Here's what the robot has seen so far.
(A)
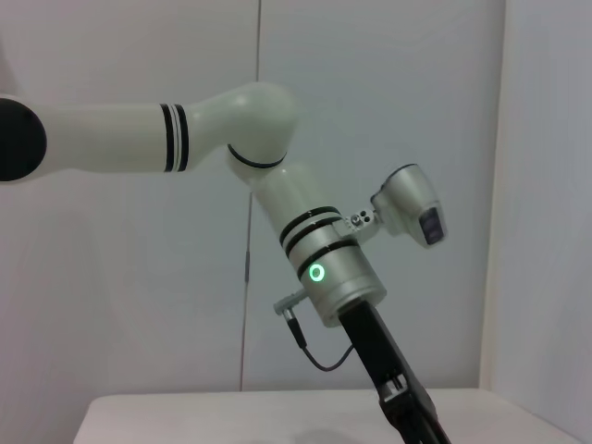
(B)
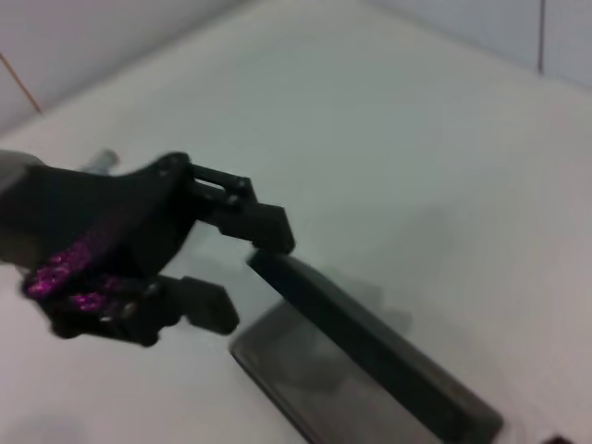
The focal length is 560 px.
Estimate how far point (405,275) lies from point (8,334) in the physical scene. 32.0 centimeters.
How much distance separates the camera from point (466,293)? 38.4 centimeters.
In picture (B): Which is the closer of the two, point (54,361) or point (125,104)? Point (54,361).
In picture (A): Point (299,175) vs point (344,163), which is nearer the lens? Point (299,175).
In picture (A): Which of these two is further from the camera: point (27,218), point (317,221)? Point (27,218).
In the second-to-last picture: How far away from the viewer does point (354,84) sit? 78.4 centimeters.
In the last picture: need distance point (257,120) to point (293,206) 13.9 centimeters.
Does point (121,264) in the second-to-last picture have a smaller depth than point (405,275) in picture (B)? No.
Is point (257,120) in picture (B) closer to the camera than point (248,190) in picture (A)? Yes.
